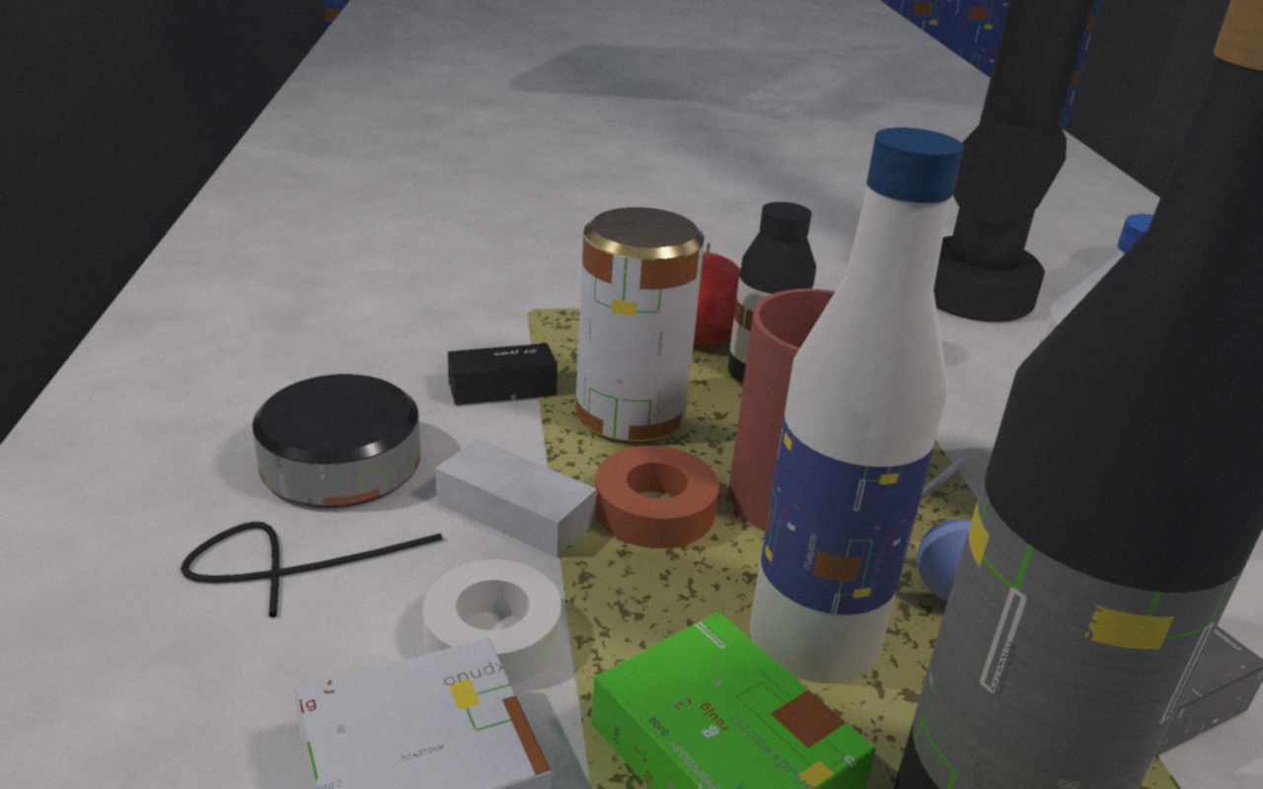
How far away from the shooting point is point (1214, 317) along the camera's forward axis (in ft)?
0.860

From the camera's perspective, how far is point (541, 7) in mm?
1650

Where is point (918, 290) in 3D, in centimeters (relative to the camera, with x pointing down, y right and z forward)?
(-3.7, 10.2, 37.2)

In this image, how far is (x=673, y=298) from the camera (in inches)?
21.84

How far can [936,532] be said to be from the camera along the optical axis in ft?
1.615

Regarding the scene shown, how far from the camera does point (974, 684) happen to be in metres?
0.333

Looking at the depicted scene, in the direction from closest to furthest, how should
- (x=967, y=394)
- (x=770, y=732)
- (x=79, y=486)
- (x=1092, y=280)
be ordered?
(x=770, y=732)
(x=1092, y=280)
(x=79, y=486)
(x=967, y=394)

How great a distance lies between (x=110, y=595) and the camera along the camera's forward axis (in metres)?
0.470

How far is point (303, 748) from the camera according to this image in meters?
0.402

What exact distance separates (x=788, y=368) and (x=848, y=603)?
0.386 feet

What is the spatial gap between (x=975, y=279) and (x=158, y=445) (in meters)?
0.554

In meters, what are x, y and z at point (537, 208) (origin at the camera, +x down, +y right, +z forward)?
(-0.163, -0.082, 0.909)

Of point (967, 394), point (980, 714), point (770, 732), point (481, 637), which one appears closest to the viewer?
point (980, 714)

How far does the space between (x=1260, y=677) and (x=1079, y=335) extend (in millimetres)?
250

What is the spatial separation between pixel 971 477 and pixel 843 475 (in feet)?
0.754

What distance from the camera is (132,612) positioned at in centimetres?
46.2

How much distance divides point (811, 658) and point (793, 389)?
123 millimetres

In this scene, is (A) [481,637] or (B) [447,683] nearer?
(B) [447,683]

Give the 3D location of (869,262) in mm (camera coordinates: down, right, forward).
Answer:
(-47, 85, 370)

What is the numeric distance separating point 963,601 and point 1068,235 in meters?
0.699

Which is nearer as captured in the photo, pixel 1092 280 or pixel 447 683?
pixel 447 683

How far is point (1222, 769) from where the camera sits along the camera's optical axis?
1.397 ft
